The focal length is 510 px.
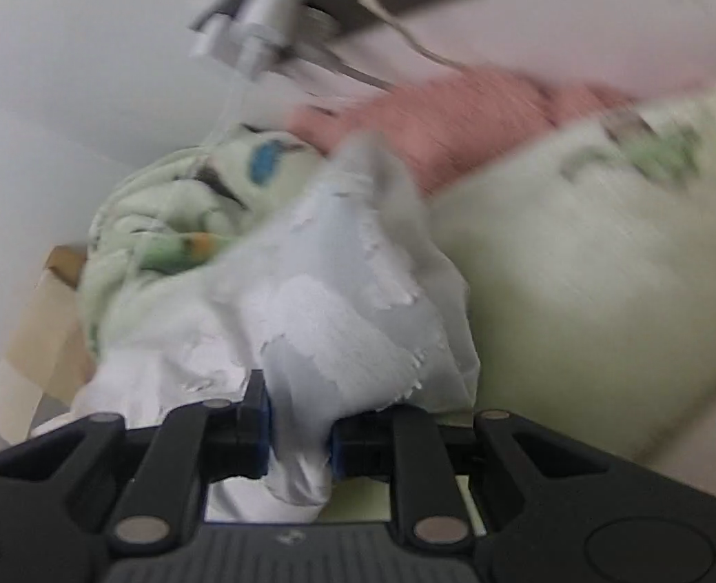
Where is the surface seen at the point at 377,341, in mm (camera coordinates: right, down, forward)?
(4, 10, 107)

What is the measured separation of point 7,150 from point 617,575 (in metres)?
1.415

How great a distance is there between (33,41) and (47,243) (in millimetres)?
752

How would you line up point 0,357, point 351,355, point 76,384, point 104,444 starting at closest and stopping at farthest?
point 104,444
point 351,355
point 76,384
point 0,357

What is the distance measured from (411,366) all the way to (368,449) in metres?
0.020

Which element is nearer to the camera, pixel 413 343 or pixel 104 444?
pixel 104 444

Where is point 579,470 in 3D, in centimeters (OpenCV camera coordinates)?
(3.8, 3.0, 7.7)

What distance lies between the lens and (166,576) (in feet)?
0.157

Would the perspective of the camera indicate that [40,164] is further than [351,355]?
Yes

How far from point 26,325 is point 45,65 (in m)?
0.667

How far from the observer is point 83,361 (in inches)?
37.84

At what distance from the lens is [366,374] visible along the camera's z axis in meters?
0.104

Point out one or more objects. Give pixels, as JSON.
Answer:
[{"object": "green patterned blanket", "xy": [595, 260]}, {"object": "pink cloth", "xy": [477, 115]}]

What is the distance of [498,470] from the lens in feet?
0.257

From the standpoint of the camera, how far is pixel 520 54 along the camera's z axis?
0.281 m

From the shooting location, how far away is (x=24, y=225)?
1.106 m

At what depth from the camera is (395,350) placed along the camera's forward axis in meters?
0.106

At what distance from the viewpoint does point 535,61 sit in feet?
0.917
